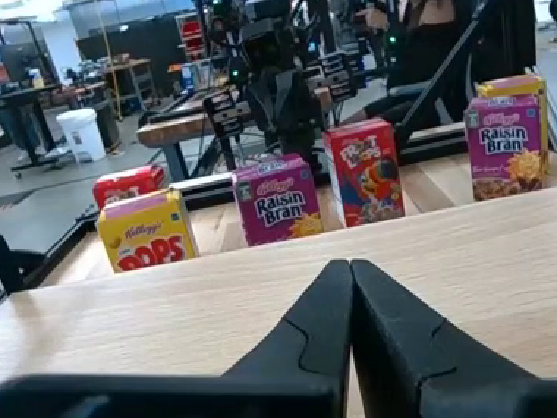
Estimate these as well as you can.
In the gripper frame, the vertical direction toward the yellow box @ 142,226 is down.
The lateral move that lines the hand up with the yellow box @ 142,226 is 0.16 meters to the left.
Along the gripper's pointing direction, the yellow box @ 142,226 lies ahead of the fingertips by 0.29 meters.
